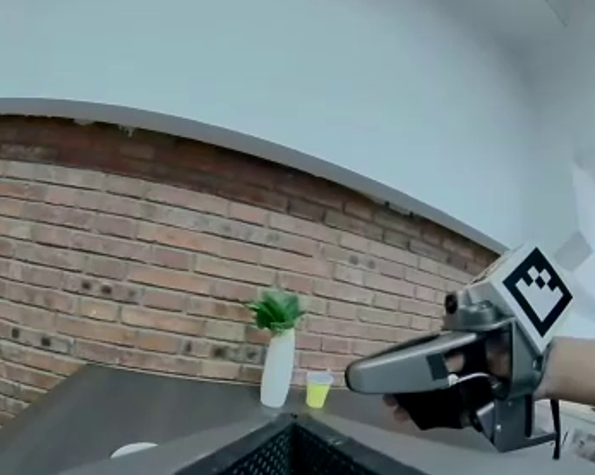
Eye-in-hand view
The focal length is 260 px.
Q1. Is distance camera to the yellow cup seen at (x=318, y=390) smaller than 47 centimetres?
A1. nope

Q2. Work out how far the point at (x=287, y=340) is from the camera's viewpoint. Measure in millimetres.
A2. 612

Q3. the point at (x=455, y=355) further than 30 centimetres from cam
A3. nope

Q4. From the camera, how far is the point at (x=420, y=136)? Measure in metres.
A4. 0.894

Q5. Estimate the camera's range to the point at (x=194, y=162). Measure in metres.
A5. 0.764

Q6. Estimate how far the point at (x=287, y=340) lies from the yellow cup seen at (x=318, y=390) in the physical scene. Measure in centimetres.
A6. 17.3

